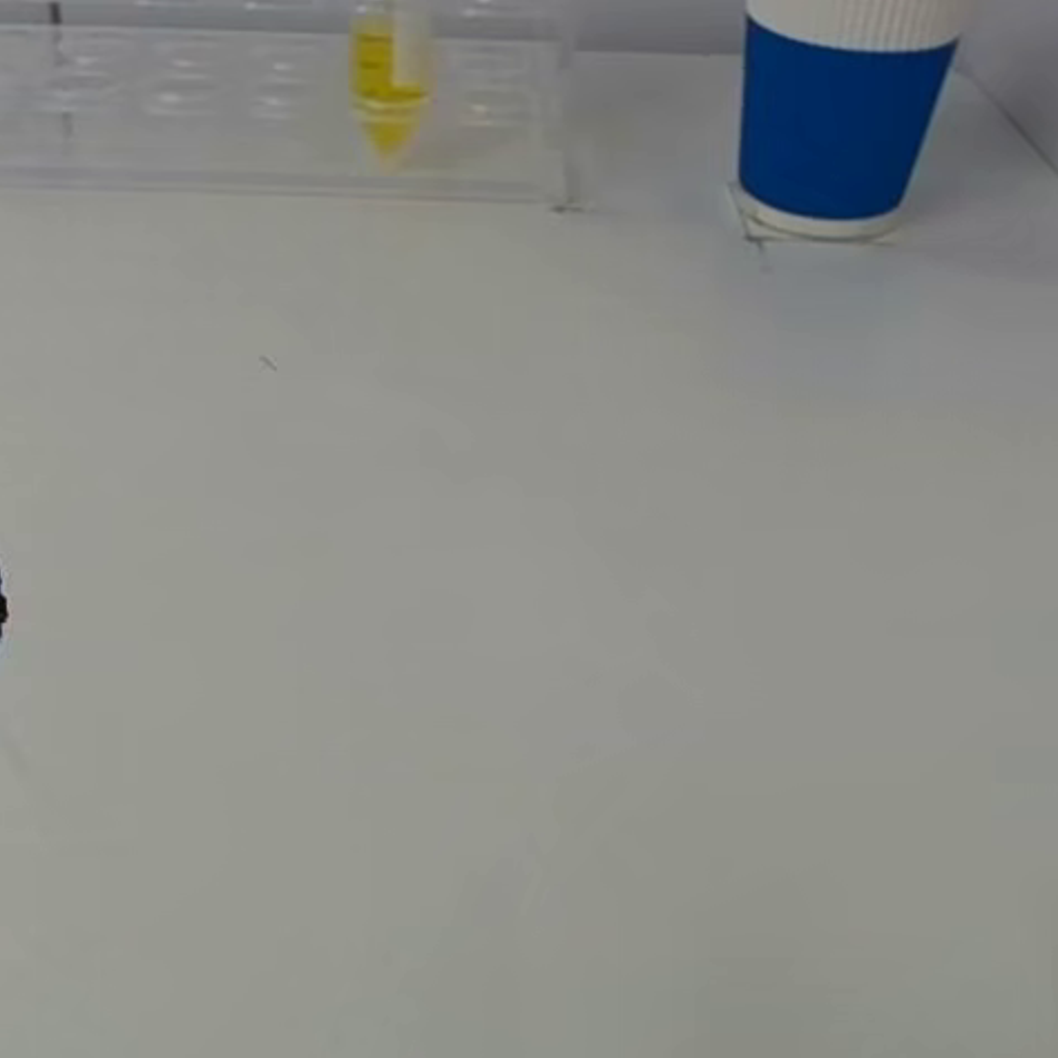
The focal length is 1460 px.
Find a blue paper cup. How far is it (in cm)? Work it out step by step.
Pixel: (855, 32)
Opposite edges: (744, 71), (943, 80)
Span in the image = √((943 - 744)² + (80 - 71)²) = 199 px
Actual span ≈ 6.3 cm
Distance = focal length · actual span / span in the image = 1460 · 6.3 / 199 = 46.2 cm
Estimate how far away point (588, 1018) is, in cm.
25.3
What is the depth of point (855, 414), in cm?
41.7
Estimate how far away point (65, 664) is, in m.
0.320
